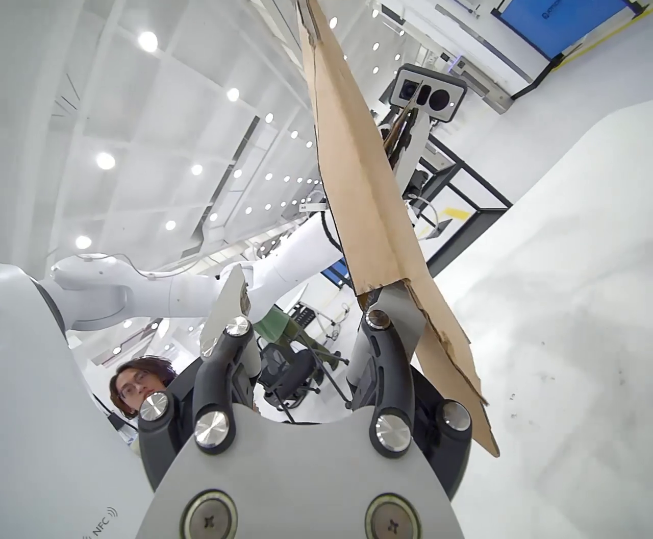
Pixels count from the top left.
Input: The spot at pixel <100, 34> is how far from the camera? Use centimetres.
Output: 211.6
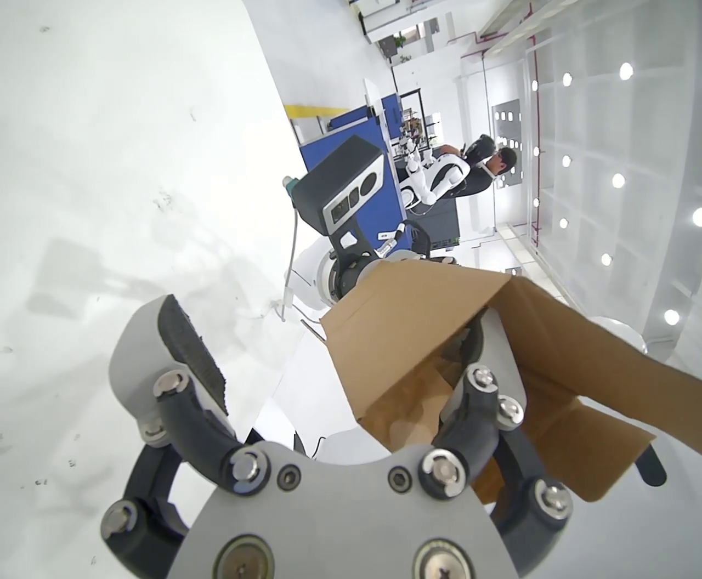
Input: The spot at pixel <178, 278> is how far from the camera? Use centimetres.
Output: 28.0
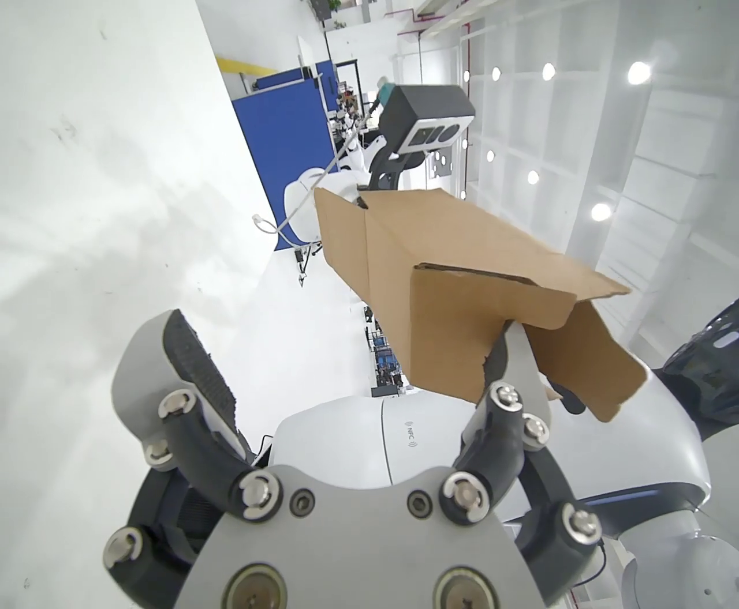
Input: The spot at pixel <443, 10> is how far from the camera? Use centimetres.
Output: 523.7
